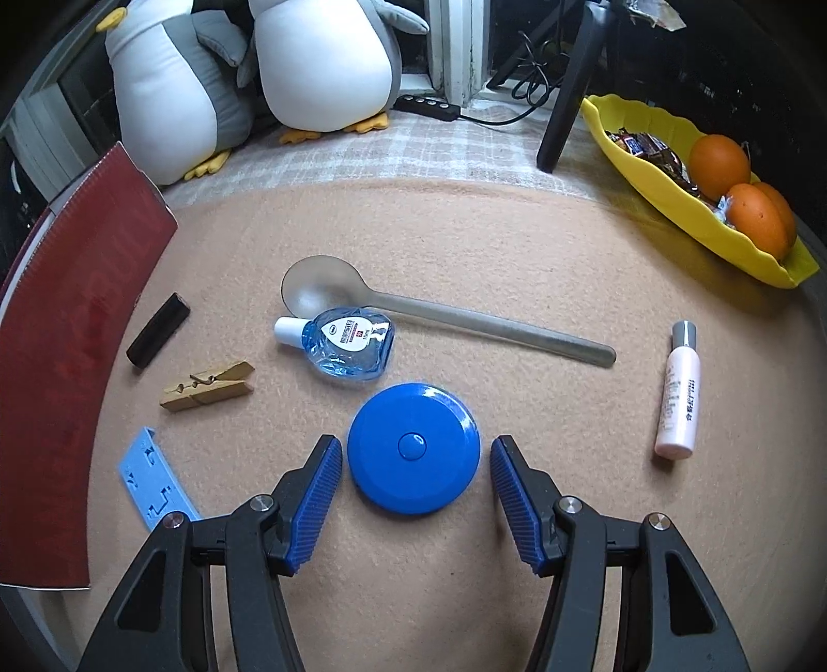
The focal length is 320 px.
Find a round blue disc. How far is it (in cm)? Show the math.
Position in the image: (414, 439)
Opposite edges: (347, 448), (479, 448)
Size in the image = 479 - 347 = 132 px
Real size ≈ 5.0 cm
Distance from the camera = focal length · real size / size in the image = 320 · 5.0 / 132 = 12.1 cm
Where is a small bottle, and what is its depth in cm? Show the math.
Position in the image: (349, 344)
Opposite edges: (334, 308), (334, 376)
Size in the image = 376 - 308 = 68 px
Real size ≈ 3.0 cm
Distance from the camera = focal length · real size / size in the image = 320 · 3.0 / 68 = 14.1 cm
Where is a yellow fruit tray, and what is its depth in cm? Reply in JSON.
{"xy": [656, 185], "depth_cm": 13.4}
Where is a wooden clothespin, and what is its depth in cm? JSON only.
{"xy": [219, 383], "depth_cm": 13.2}
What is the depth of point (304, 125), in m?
0.218
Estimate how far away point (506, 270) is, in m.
0.159
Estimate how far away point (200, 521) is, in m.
0.067
